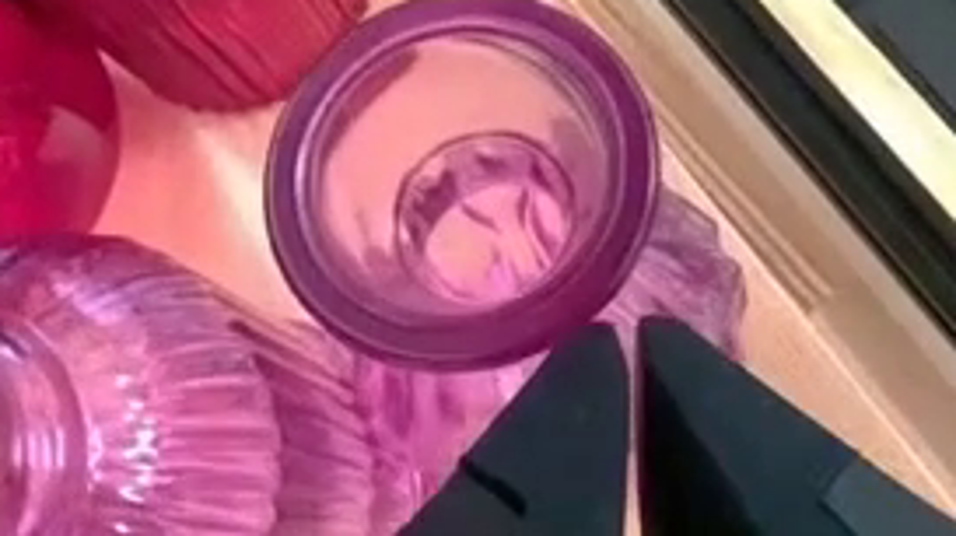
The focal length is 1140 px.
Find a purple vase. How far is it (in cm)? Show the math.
Position in the image: (481, 225)
Edge pixels: (313, 314), (652, 130)
Size in the image = √((652 - 313)² + (314 - 130)²) = 386 px
Actual size ≈ 3.8 cm
Depth = focal length × actual size / size in the image = 1140 × 3.8 / 386 = 11.2 cm
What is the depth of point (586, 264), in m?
0.112
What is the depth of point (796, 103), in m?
0.366
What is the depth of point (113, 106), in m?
0.228
